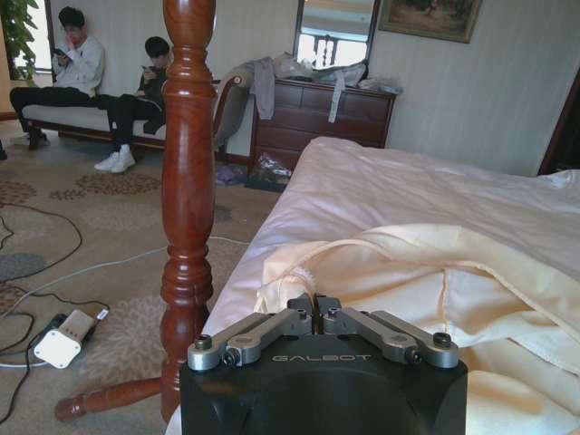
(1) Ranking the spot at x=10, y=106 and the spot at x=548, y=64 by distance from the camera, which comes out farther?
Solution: Comparing the spot at x=548, y=64 and the spot at x=10, y=106, the more distant object is the spot at x=10, y=106.
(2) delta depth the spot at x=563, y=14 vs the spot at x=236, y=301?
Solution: Behind the spot at x=236, y=301, at a greater camera distance, sits the spot at x=563, y=14, by 2.6 metres.
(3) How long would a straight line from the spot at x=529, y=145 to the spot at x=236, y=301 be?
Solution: A straight line from the spot at x=529, y=145 to the spot at x=236, y=301 would be 3.9 metres long.
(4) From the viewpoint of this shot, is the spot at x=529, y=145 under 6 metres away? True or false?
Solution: true
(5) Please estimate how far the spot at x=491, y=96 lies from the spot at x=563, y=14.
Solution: Taking depth into account, the spot at x=491, y=96 and the spot at x=563, y=14 are 0.8 metres apart.
